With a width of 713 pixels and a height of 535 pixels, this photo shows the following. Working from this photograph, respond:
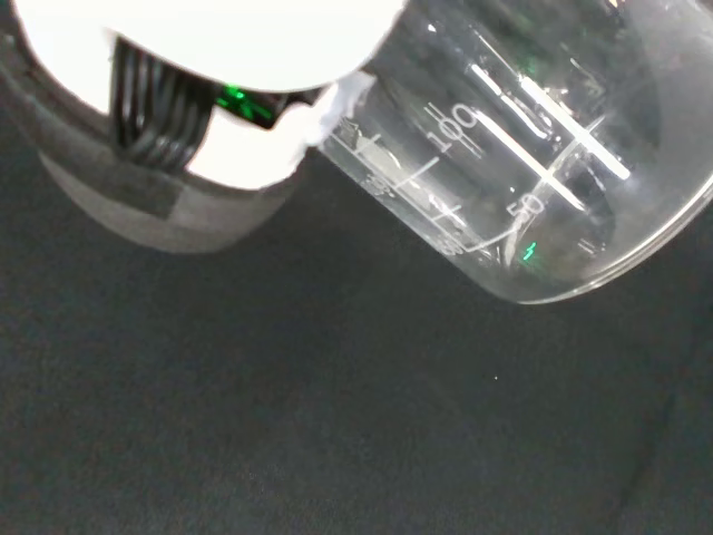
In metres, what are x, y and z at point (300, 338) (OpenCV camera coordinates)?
(-0.024, 0.028, 0.269)

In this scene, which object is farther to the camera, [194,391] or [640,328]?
[640,328]

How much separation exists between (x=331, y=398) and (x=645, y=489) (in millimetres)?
151

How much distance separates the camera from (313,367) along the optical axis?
0.886 ft

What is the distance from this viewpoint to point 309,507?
269 millimetres

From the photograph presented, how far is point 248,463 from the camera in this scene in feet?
0.86

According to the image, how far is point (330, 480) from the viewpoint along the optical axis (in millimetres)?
271

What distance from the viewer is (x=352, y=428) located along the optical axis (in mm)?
274

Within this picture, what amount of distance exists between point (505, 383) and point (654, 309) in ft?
0.26

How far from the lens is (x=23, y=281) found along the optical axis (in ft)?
0.80

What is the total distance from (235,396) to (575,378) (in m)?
0.15

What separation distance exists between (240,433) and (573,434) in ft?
0.47

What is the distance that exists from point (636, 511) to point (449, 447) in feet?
0.31

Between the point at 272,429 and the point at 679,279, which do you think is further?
the point at 679,279

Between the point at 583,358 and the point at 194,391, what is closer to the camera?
the point at 194,391

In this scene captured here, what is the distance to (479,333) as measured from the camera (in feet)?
0.94

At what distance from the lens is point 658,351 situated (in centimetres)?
30.9

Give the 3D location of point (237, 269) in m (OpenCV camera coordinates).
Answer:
(-0.047, 0.000, 0.262)

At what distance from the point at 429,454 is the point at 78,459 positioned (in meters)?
0.14

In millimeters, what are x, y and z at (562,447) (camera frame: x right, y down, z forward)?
(88, 78, 297)

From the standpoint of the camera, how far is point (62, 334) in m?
0.25
